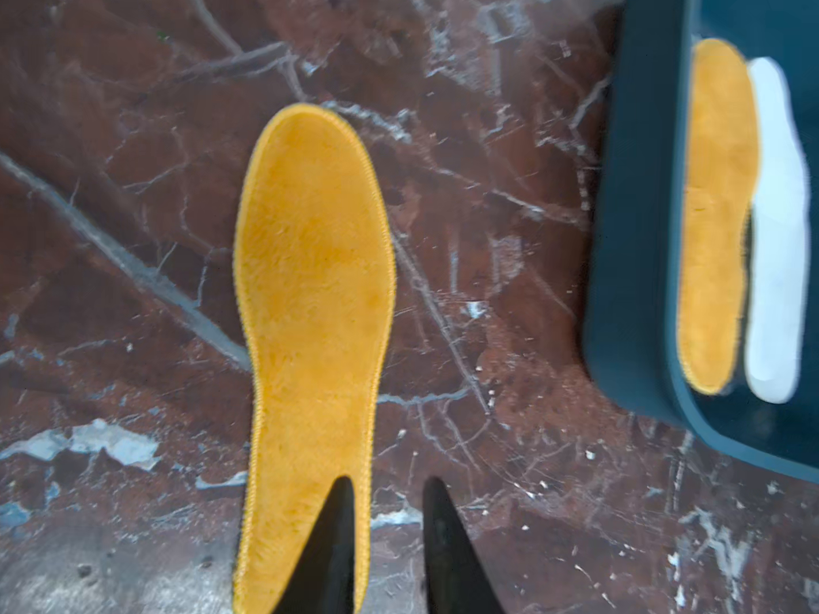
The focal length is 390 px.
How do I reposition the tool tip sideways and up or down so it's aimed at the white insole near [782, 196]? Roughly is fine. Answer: right: 29 cm, up: 1 cm
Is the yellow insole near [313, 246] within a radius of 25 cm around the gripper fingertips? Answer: yep
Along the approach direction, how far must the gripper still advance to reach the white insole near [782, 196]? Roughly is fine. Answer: 22 cm
